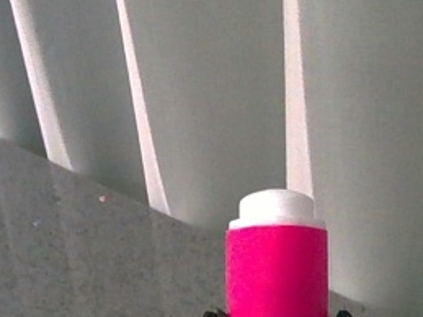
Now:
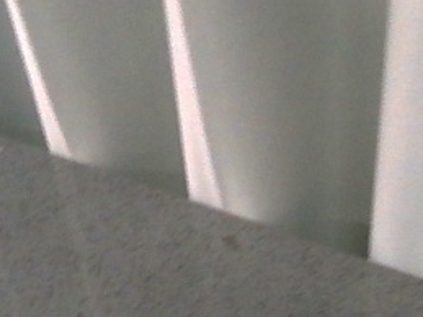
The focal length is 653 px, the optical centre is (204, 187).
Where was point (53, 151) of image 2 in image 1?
[152, 206]
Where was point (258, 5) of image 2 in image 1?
[385, 80]
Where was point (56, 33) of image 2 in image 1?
[171, 91]
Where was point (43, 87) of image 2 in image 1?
[152, 143]
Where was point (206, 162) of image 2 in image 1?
hidden
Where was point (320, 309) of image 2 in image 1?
out of view
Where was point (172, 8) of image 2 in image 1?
[294, 77]
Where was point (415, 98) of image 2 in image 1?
out of view
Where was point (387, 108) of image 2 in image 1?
out of view
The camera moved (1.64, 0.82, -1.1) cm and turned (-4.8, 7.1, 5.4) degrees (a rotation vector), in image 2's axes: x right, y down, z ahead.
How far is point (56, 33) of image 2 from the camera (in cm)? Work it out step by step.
Same point in image 1: (171, 91)
Lens distortion: small
Without the rotation = (171, 91) rotated by (4.8, -7.1, -5.4) degrees = (76, 40)
Disparity in x = 76 − 56 = 20 px
Pixels from centre = 76 − 204 = -128 px
Depth = (focal length × move right − pixels from centre × move ahead) ÷ disparity = (653 × 1.64 − (-128) × (-1.1)) ÷ 20 = (1070.92 − 140.8) ÷ 20 = 930.12 ÷ 20 = 46.5 cm
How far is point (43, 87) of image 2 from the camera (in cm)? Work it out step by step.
Same point in image 1: (152, 143)
Lens distortion: small
Without the rotation = (152, 143) rotated by (4.8, -7.1, -5.4) degrees = (62, 95)
Disparity in x = 62 − 43 = 19 px
Pixels from centre = 62 − 204 = -142 px
Depth = (focal length × move right − pixels from centre × move ahead) ÷ disparity = (653 × 1.64 − (-142) × (-1.1)) ÷ 19 = (1070.92 − 156.2) ÷ 19 = 914.72 ÷ 19 = 48.1 cm
